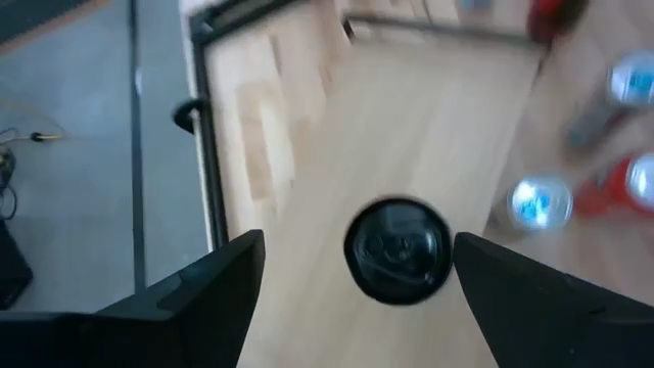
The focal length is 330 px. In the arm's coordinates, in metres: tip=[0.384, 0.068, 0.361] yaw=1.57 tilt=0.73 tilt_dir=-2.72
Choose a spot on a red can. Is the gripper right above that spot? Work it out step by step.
Red can: pixel (618, 190)
Where the gripper would land: (424, 273)
Gap right in the image ~ 0.176 m
Gap up in the image ~ 0.071 m
Image right, in the arm's axes = (cos(yaw), sin(yaw)) = (cos(1.57), sin(1.57)) = (0.001, 1.000)
Image up, in the arm's axes = (-sin(yaw), cos(yaw)) = (-1.000, 0.001)
Move = gap right * image right + gap up * image up = 0.176 * (0.001, 1.000) + 0.071 * (-1.000, 0.001) = (-0.071, 0.176) m
Target = tip + move = (0.384, 0.068) + (-0.071, 0.176) = (0.313, 0.244) m
Length of the move = sqrt((-0.071)**2 + 0.176**2) = 0.190 m
Lined up (within 0.02 m)? 0.190 >= 0.02, so no
